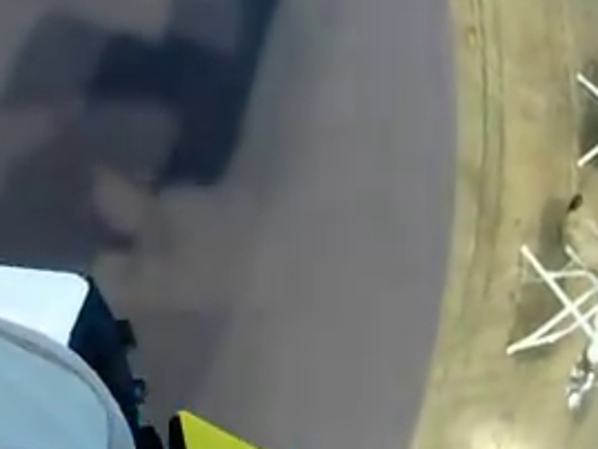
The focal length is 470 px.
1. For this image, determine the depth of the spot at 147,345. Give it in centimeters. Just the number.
36.2
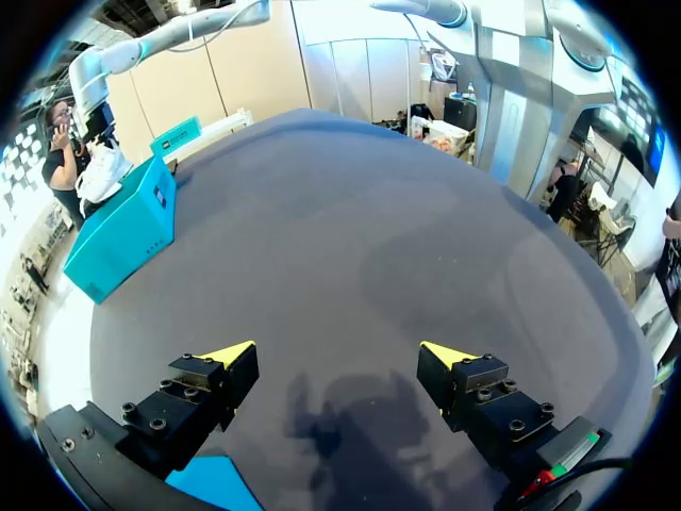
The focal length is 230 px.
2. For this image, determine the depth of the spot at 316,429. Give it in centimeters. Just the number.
17.2
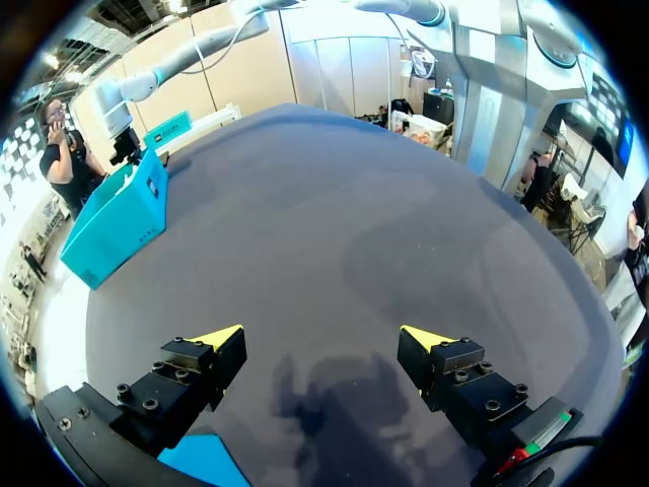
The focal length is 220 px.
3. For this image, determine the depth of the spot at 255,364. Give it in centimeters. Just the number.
20.6
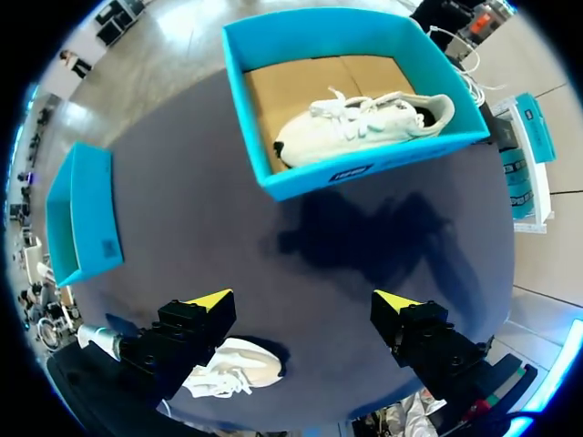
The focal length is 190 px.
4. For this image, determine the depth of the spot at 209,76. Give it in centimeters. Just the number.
29.3
